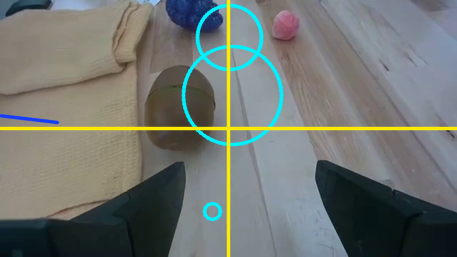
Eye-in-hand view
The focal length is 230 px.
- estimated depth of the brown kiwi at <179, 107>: 15 cm
